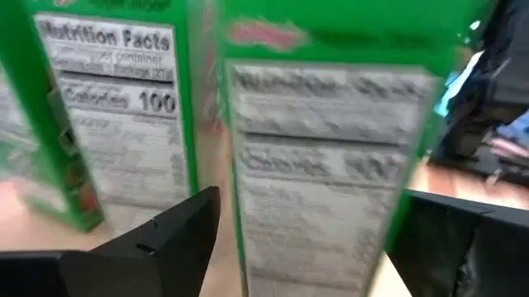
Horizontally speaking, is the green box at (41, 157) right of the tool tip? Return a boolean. False
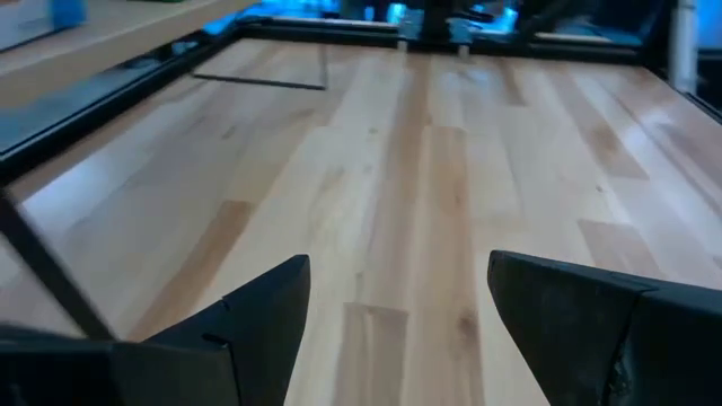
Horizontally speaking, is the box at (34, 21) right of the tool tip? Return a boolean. False
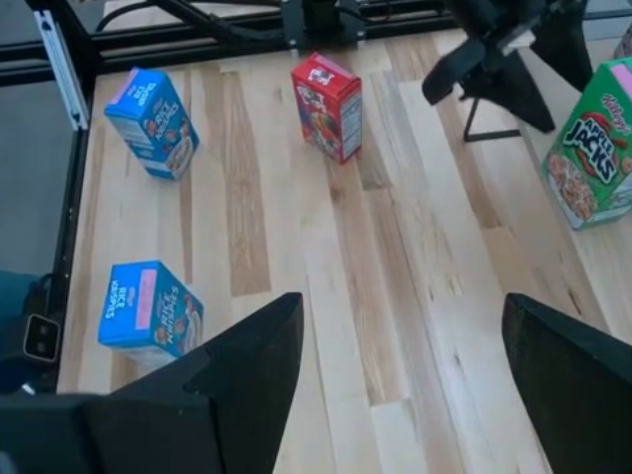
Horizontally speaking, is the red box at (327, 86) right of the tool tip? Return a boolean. False
